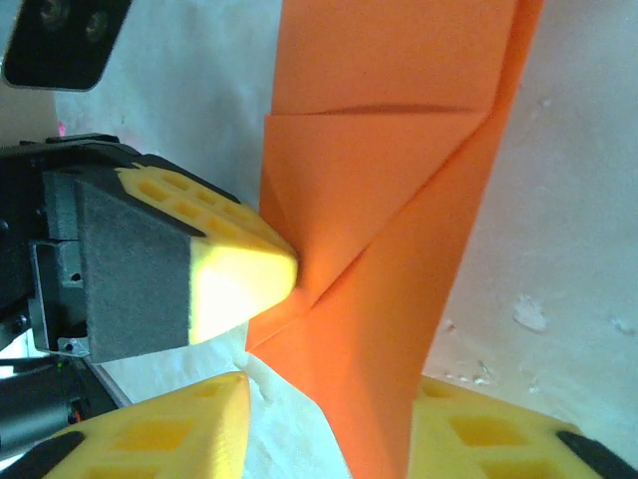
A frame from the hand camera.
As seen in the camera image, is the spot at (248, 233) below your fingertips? no
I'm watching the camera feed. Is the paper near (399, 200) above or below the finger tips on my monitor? above
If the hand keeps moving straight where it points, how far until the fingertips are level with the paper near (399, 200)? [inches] 1.3 inches
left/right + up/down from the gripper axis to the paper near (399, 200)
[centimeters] 2.1 centimeters right; 3.6 centimeters up
